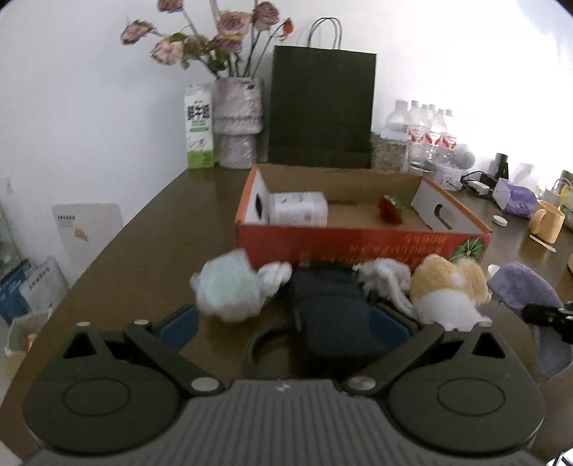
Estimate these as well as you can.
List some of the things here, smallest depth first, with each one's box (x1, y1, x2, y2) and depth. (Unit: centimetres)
- black bag: [245, 262, 418, 380]; 18.3 cm
- plush dog toy: [410, 255, 491, 331]; 21.2 cm
- crumpled plastic bag: [190, 249, 292, 323]; 21.9 cm
- crumpled plastic bag: [356, 258, 415, 318]; 24.6 cm
- white plastic container: [269, 192, 328, 227]; 37.7 cm
- red cardboard box: [236, 164, 491, 270]; 41.3 cm
- red strawberry: [378, 195, 403, 224]; 42.4 cm
- flower vase: [213, 77, 263, 169]; 57.6 cm
- black bag: [268, 46, 376, 168]; 57.7 cm
- milk carton: [184, 84, 215, 169]; 59.6 cm
- white plastic container: [430, 162, 466, 191]; 62.6 cm
- clear plastic bottle: [407, 100, 426, 143]; 64.9 cm
- clear plastic bottle: [442, 109, 457, 150]; 65.0 cm
- clear plastic bottle: [425, 105, 445, 146]; 65.5 cm

